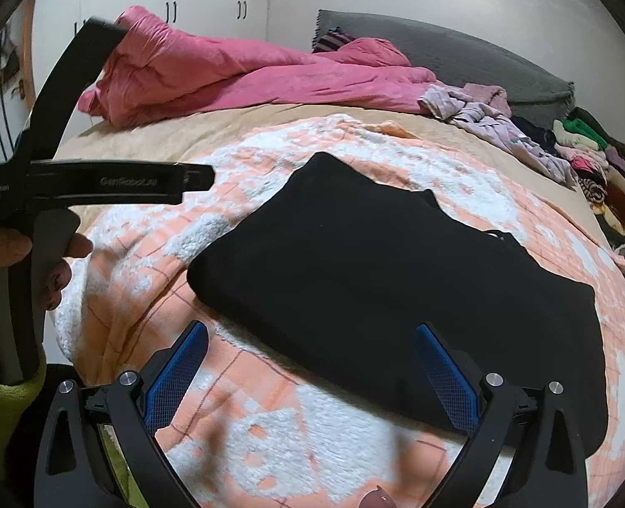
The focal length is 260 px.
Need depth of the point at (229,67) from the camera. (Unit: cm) 63.0cm
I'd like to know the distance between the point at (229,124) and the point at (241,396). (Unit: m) 0.592m
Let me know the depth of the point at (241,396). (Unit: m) 0.142m
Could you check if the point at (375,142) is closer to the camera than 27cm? no
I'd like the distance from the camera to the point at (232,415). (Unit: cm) 13.3cm
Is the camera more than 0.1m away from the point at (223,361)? yes
